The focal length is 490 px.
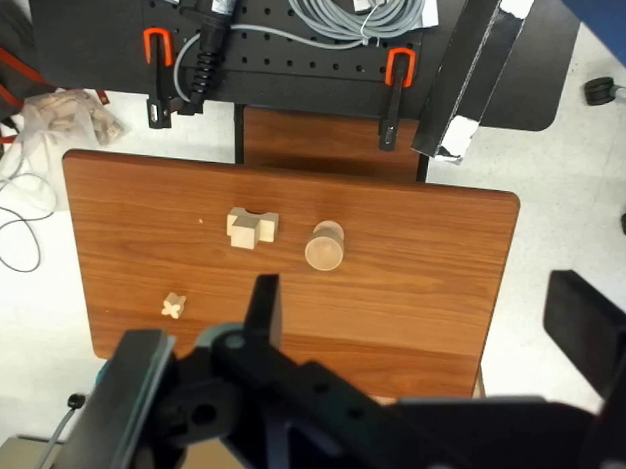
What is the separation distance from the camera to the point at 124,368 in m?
0.103

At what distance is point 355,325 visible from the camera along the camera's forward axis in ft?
2.294

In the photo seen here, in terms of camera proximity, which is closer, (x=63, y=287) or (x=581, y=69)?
(x=581, y=69)

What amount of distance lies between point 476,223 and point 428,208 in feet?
0.204

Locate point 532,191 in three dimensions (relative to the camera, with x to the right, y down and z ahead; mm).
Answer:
(610, -121, 1337)

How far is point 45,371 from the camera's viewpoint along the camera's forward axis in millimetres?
1980

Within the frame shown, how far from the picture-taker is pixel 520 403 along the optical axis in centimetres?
9.6

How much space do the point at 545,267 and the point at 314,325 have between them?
39.17 inches

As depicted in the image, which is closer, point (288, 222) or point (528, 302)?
point (288, 222)

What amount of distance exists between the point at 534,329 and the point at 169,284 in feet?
4.042

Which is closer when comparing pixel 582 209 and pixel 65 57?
pixel 65 57

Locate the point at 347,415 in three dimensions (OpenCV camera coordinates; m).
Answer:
(0.006, 0.031, 0.084)

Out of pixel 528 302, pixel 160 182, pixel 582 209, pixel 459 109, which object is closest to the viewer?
pixel 459 109

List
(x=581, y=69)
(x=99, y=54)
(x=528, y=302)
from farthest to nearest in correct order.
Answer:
1. (x=528, y=302)
2. (x=581, y=69)
3. (x=99, y=54)

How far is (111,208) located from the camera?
26.92 inches

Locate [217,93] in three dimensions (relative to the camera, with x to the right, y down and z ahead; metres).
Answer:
(-0.110, -0.163, 0.573)

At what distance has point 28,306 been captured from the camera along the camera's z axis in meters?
1.844

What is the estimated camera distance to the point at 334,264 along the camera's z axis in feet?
1.938

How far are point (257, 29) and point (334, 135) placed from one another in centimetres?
75.1

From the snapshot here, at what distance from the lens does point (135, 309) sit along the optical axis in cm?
75.1

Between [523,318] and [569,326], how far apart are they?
1.505 m

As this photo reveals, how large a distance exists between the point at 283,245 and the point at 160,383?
565 millimetres

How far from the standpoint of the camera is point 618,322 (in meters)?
0.124
